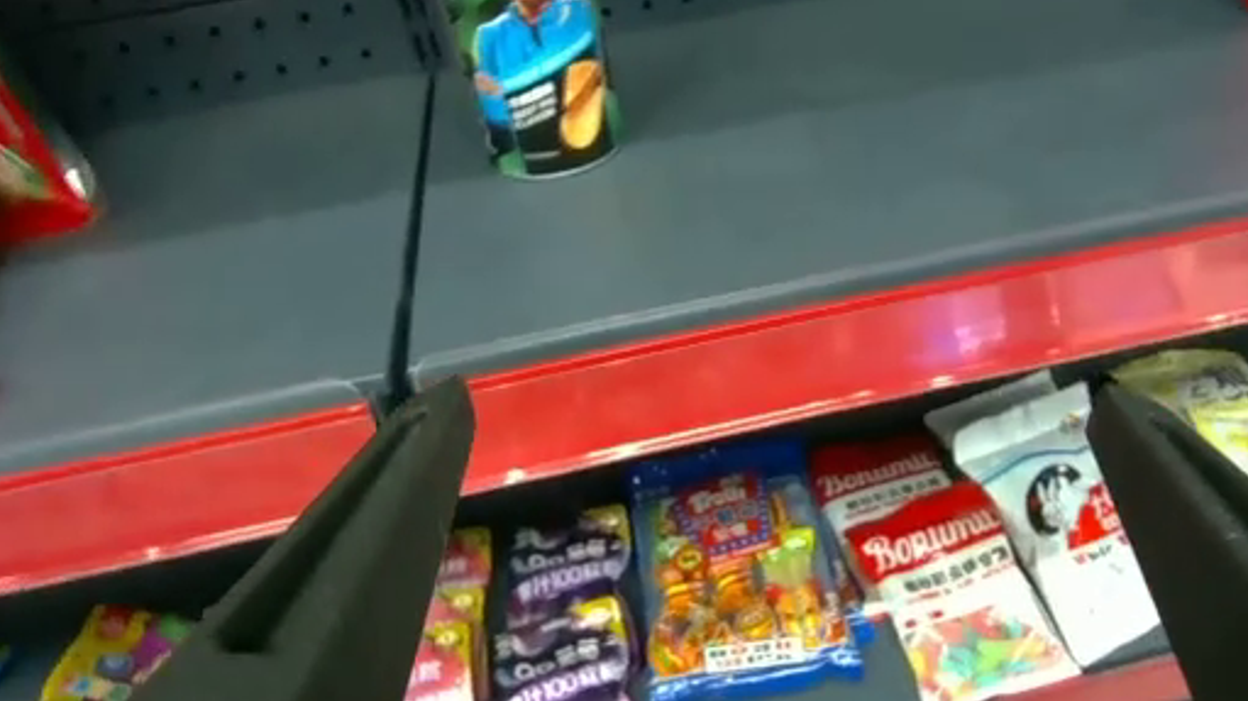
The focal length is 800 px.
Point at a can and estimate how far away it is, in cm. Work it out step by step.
Pixel: (528, 32)
Edges: (473, 90), (605, 65)
Size in the image = sqrt((605 - 473)^2 + (90 - 65)^2) = 134 px
True size: about 5.8 cm
Depth = focal length * true size / size in the image = 800 * 5.8 / 134 = 34.6 cm
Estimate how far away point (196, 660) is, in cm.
7.5
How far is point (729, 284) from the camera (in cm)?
28.7
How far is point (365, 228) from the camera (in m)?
0.351
